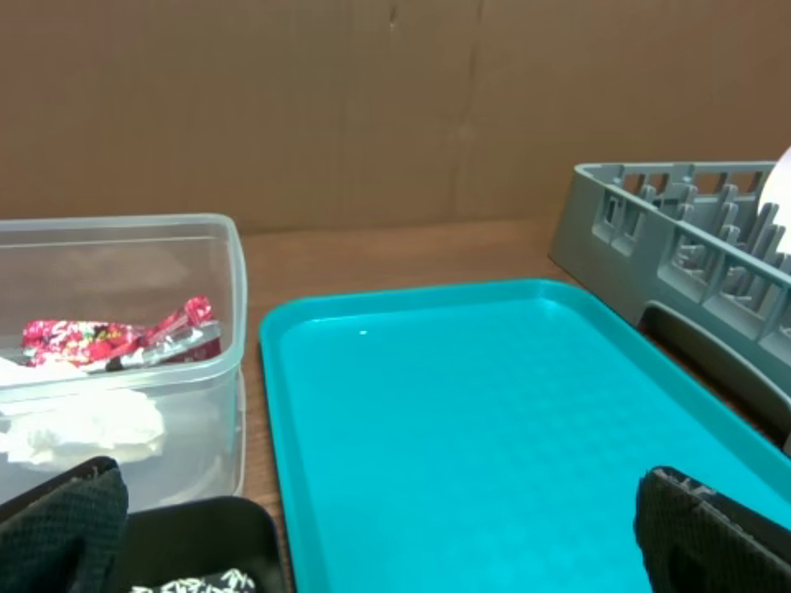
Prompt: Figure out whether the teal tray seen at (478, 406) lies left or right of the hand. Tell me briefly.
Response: Pretty sure it's right.

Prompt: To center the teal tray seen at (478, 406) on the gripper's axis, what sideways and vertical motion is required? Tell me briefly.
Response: Move the gripper 6.5 cm right and 15.8 cm down.

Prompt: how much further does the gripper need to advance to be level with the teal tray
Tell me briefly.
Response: 23.0 cm along the approach axis.

